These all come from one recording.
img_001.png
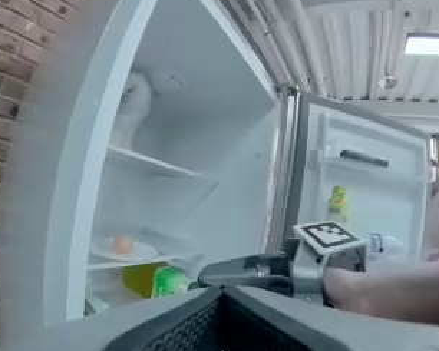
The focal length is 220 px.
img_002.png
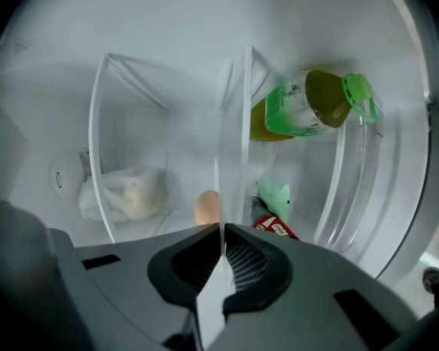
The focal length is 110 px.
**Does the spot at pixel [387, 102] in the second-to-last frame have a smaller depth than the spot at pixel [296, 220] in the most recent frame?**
No

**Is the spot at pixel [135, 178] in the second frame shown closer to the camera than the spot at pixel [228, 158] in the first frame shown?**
Yes

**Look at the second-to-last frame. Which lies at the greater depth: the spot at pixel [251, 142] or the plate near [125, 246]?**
spot at pixel [251, 142]

